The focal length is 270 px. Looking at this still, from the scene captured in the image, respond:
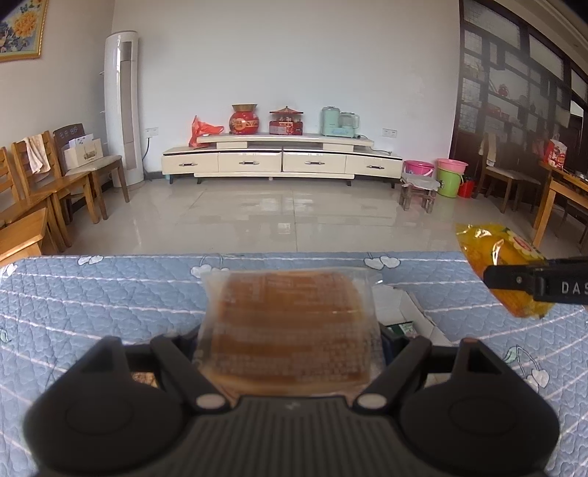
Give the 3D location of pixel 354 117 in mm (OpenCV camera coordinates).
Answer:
(558, -1247, 2201)

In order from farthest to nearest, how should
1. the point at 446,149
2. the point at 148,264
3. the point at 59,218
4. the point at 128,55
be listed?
1. the point at 446,149
2. the point at 128,55
3. the point at 59,218
4. the point at 148,264

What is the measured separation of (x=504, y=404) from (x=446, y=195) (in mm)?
2921

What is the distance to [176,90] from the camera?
2128 millimetres

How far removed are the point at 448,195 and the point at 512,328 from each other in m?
2.579

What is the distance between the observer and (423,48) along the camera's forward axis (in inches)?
73.28

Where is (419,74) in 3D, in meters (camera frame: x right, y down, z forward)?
(1.223, -1.758, 2.009)

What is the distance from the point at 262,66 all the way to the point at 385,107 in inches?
46.94

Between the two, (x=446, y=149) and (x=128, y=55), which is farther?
(x=446, y=149)

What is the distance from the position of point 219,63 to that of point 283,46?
0.601m

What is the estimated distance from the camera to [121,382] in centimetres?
6.0

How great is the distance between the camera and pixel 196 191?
2263 mm

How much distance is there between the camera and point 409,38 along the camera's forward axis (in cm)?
181.6

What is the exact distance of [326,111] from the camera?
7.038 ft

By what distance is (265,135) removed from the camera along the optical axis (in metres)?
2.156

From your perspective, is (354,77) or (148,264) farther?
(354,77)

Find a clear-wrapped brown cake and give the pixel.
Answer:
(290,322)

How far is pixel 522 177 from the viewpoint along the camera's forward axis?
7.142 ft
